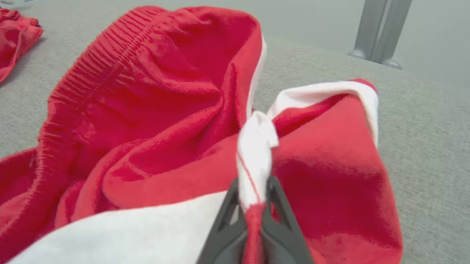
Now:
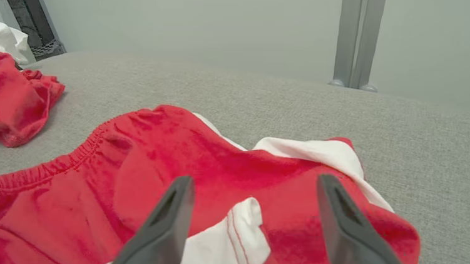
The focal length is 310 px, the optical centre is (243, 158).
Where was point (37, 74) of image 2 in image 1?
[14, 15]
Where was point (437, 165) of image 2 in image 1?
[460, 169]
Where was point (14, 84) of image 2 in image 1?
out of view
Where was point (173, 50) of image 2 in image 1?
[181, 2]
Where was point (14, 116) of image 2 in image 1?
out of view
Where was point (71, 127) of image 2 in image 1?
[39, 79]
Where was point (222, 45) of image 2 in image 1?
[235, 0]
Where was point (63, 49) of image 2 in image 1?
out of view
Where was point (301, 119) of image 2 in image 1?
hidden
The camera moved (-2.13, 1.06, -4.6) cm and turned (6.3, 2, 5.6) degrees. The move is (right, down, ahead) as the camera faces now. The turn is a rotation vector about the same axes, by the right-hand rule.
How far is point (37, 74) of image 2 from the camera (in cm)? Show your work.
Match in image 1: (14, 15)
Lens distortion: too large to triangulate
Depth by eye: about 41.6 cm
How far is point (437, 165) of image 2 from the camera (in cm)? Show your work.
Match in image 1: (460, 169)
Lens distortion: small
Without the rotation = (460, 169) rotated by (-6.3, -2, -5.6) degrees = (447, 182)
Parallax in y = 182 - 165 = 17 px
Pixels from centre = 182 - 158 = 24 px
Depth = (focal length * move down - pixels from centre * move ahead) / parallax = (310 * 1.06 - 24 * (-4.6)) / 17 = (328.6 - (-110.4)) / 17 = 439 / 17 = 25.8 cm
